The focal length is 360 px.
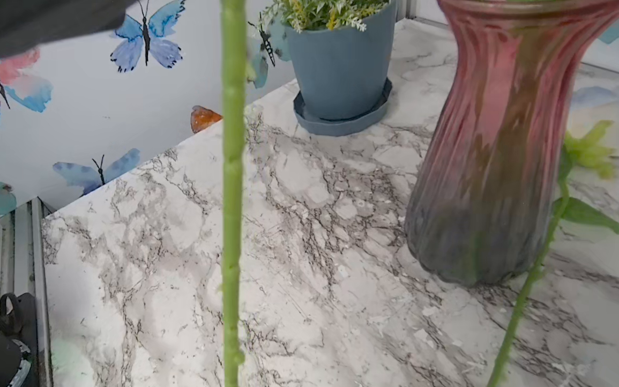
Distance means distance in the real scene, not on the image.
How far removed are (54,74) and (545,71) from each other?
0.557 m

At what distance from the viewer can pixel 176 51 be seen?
572 mm

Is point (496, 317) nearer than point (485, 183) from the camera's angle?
No

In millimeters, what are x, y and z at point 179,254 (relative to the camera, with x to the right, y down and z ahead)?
(-156, 68, 407)

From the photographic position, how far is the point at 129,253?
417mm

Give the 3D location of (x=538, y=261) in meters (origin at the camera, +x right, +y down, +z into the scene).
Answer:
(0.188, 0.057, 0.349)

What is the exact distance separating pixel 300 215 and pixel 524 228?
20.7cm

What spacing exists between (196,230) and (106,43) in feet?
0.991

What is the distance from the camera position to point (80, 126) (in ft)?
1.728

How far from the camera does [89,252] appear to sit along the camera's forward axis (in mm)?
427

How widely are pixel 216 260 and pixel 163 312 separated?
80 millimetres

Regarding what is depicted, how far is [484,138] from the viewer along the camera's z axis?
26.3 centimetres

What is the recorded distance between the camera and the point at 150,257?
40.8 cm

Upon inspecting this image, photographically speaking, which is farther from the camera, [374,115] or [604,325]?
[374,115]

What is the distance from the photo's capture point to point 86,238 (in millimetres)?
447

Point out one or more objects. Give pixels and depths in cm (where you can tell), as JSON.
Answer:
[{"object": "pale blue-tinged rose", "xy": [610, 117], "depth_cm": 39.3}, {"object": "pink glass vase", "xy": [506, 117]}]

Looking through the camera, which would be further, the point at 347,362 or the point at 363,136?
the point at 363,136

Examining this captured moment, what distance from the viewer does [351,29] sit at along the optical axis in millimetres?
433
